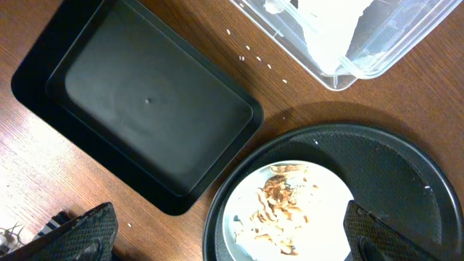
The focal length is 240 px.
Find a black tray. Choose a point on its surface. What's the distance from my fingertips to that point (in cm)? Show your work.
Where the fingertips would meet: at (230, 214), depth ≈ 9.5 cm
Black tray: at (114, 80), depth ≈ 32.2 cm
Forward = object depth - fingertip depth = 32.2 - 9.5 = 22.7 cm
Right of the fingertips ≈ -16.1 cm
Down from the fingertips ≈ -10.3 cm
Total distance = sqrt(forward^2 + right^2 + down^2) = sqrt(22.7^2 + (-16.1)^2 + (-10.3)^2) = 29.7 cm
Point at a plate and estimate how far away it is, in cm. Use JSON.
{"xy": [324, 235], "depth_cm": 34.1}
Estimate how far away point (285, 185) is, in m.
0.331
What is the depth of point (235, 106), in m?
0.324
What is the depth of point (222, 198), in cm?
32.5
